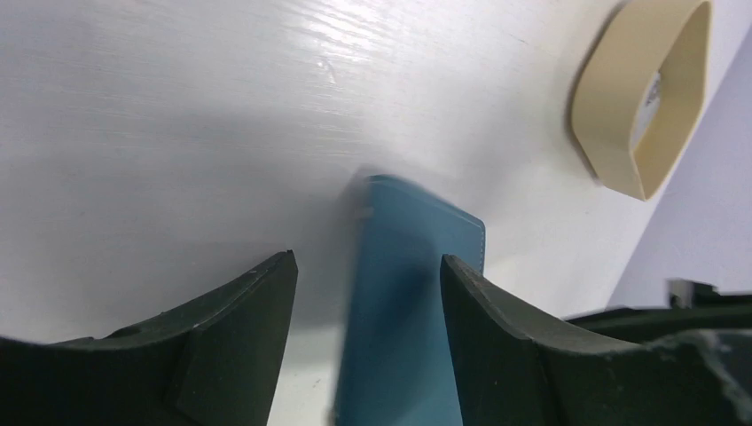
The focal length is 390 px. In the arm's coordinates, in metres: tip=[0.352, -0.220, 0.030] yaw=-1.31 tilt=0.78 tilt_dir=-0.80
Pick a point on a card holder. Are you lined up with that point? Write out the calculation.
Card holder: pixel (403, 302)
Where the gripper would land, going straight down: (369, 260)
Offset right in the image ≈ 0.008 m
Offset up in the image ≈ -0.018 m
Image right, in the arm's axes = (cos(yaw), sin(yaw)) = (cos(-1.31), sin(-1.31)) = (0.258, -0.966)
Image up, in the arm's axes = (-sin(yaw), cos(yaw)) = (0.966, 0.258)
Move = offset right · image right + offset up · image up = 0.008 · (0.258, -0.966) + (-0.018) · (0.966, 0.258) = (-0.015, -0.012) m
Target = tip + move = (0.352, -0.220) + (-0.015, -0.012) = (0.337, -0.232) m
Length of the move = √((-0.015)² + (-0.012)²) = 0.019 m
Lined up (within 0.02 m)? 0.019 < 0.02, so yes
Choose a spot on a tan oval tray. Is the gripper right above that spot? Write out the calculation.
Tan oval tray: pixel (640, 98)
Where the gripper would land, going straight down: (369, 260)
Offset right in the image ≈ 0.189 m
Offset up in the image ≈ 0.036 m
Image right, in the arm's axes = (cos(yaw), sin(yaw)) = (cos(-1.31), sin(-1.31)) = (0.258, -0.966)
Image up, in the arm's axes = (-sin(yaw), cos(yaw)) = (0.966, 0.258)
Move = offset right · image right + offset up · image up = 0.189 · (0.258, -0.966) + 0.036 · (0.966, 0.258) = (0.084, -0.173) m
Target = tip + move = (0.352, -0.220) + (0.084, -0.173) = (0.436, -0.393) m
Length of the move = √(0.084² + (-0.173)²) = 0.192 m
Lined up (within 0.02 m)? 0.192 ≥ 0.02, so no
